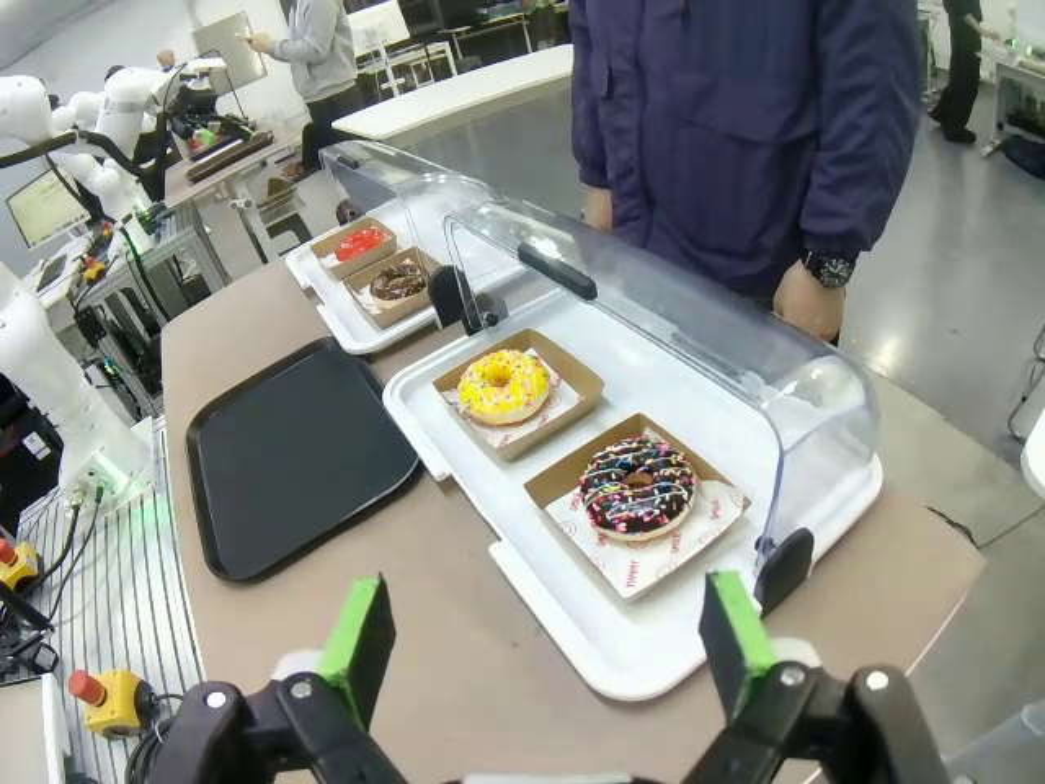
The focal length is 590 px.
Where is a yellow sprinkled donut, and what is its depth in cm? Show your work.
Position in the image: (506, 384)
Edges: (458, 387), (549, 387)
Span in pixels = 549 - 458 = 91 px
Actual span ≈ 9.5 cm
Depth = focal length × actual span / span in pixels = 590 × 9.5 / 91 = 61.6 cm
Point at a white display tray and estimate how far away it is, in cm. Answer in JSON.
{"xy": [632, 649], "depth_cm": 39.3}
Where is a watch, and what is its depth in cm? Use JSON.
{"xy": [833, 268], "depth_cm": 60.1}
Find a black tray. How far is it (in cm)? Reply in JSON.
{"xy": [299, 448], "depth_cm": 64.8}
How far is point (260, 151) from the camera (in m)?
1.836
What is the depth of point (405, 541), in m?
0.519
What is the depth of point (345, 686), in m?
0.102
